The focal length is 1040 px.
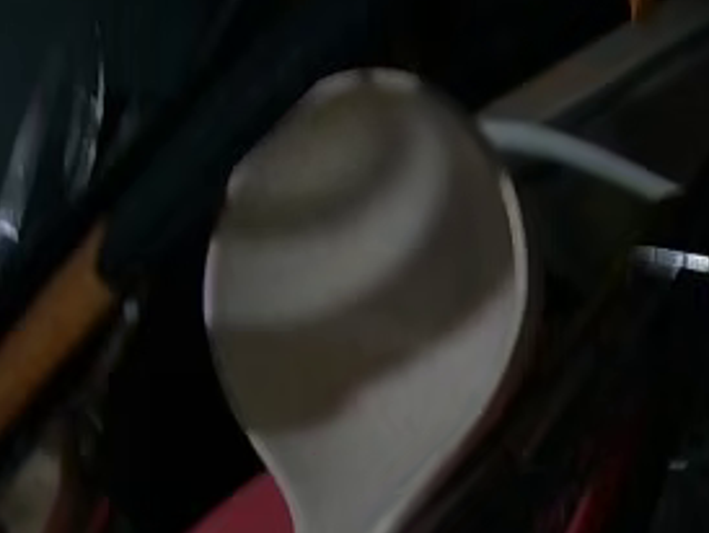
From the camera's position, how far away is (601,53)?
1.438 feet

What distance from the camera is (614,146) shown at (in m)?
0.431

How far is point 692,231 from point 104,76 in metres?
0.174

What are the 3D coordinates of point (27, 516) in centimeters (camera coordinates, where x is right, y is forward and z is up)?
(-6.3, 20.7, -4.9)

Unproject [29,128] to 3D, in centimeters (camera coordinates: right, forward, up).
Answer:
(-7.8, 27.2, 3.3)

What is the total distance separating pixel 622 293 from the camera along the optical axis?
0.495 feet

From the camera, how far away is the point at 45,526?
0.682 ft

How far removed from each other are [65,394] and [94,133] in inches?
3.43

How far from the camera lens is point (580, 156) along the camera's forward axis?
0.404 m

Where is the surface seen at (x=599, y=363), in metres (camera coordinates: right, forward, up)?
(0.034, 0.138, -0.013)

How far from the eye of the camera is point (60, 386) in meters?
0.191

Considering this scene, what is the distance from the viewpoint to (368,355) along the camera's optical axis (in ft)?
0.639

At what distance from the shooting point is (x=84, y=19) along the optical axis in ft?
0.946

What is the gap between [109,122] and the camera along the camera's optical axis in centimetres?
26.6
